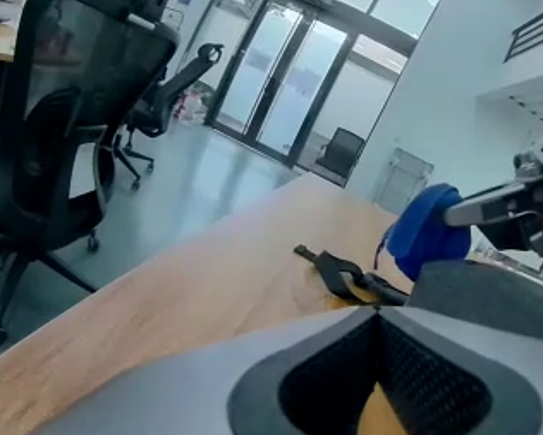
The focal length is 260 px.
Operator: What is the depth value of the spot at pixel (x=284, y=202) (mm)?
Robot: 605 millimeters
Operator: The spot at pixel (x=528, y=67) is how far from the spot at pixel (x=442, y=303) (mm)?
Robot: 3205 millimeters
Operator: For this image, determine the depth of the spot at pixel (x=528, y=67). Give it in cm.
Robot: 151.9 centimeters
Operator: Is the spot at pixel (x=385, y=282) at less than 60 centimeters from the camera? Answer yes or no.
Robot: yes
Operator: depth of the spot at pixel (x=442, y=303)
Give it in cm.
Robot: 22.2 centimeters
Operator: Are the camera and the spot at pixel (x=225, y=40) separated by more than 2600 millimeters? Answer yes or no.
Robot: yes
